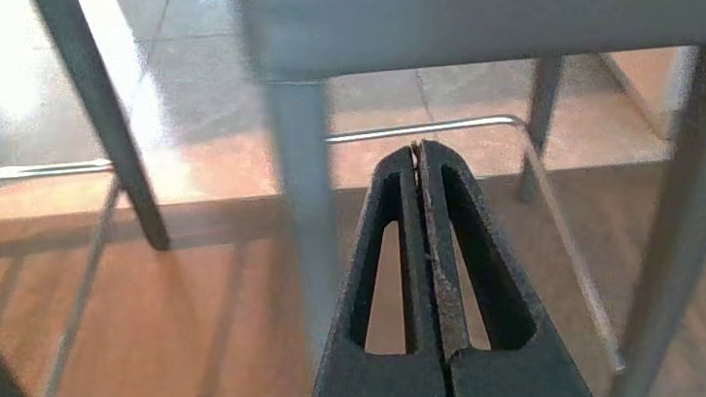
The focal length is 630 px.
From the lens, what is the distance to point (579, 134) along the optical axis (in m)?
1.149

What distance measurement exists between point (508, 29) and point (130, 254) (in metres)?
0.791

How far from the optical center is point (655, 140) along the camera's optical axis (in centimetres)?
112.5

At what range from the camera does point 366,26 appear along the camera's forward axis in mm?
372

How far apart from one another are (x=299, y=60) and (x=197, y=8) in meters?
1.313

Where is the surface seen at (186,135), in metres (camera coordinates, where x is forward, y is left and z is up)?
(1.218, 0.320, 0.121)

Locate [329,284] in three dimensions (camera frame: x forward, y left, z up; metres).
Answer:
(0.520, 0.018, -0.072)

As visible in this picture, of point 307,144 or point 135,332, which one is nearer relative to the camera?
point 307,144

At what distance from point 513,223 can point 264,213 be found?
0.413m

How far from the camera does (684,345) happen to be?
2.710 ft

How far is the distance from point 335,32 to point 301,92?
50mm

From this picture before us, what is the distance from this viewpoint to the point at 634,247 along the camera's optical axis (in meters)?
0.952

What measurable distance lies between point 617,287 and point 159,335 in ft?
2.174

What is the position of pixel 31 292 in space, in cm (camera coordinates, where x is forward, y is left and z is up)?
(94.6, 47.9, -14.1)

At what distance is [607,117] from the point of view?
118.0cm

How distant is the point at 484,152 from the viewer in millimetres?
1132

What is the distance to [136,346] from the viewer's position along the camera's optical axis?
879 millimetres

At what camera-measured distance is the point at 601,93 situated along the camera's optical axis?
1.232 metres

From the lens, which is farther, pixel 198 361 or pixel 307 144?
pixel 198 361

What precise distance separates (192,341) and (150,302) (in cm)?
10.4
